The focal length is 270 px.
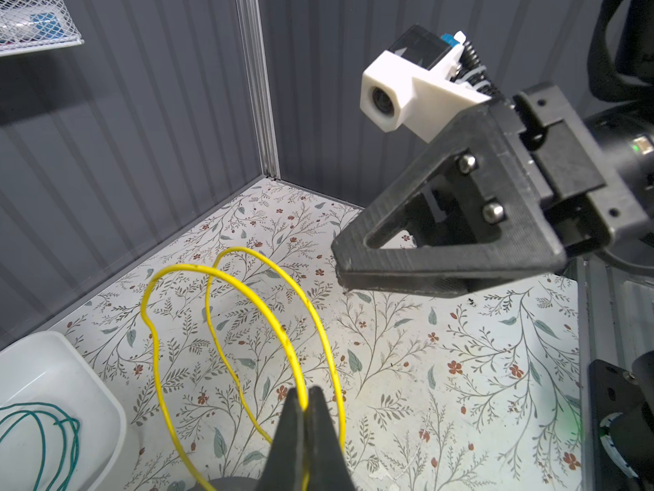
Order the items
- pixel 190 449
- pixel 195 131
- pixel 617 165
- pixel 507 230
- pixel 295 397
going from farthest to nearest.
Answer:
pixel 195 131 → pixel 190 449 → pixel 617 165 → pixel 507 230 → pixel 295 397

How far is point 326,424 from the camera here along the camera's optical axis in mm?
76

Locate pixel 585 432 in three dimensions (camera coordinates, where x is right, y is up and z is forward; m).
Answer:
(0.294, -0.201, 0.343)

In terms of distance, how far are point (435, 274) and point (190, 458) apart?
35.7 centimetres

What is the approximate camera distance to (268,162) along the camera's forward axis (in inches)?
31.76

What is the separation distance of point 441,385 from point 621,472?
0.566 feet

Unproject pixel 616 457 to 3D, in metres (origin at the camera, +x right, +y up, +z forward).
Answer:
(0.298, -0.206, 0.313)

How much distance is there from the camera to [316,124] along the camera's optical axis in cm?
67.6

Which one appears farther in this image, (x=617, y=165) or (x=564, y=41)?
(x=564, y=41)

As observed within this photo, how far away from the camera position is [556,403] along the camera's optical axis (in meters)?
0.365

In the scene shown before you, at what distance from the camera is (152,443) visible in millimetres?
316

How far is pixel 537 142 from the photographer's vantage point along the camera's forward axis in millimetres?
119

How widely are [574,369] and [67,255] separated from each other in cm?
80.4

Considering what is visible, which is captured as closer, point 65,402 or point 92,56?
point 65,402

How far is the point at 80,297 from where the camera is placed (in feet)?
1.610

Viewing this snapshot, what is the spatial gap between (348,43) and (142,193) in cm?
49.7

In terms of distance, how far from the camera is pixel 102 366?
1.242ft
